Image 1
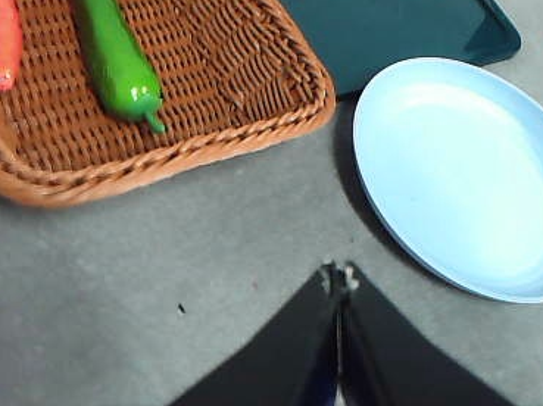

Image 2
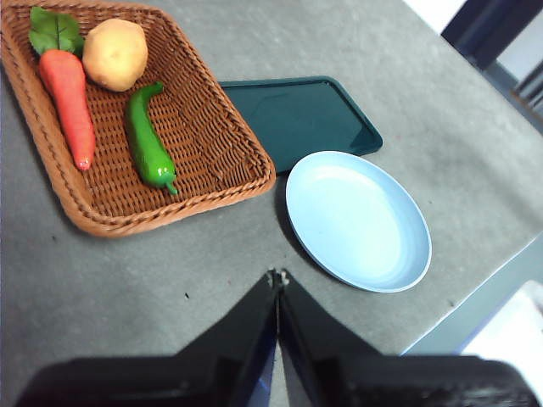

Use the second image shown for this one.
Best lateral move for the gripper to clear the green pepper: right.
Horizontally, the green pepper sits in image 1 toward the left.
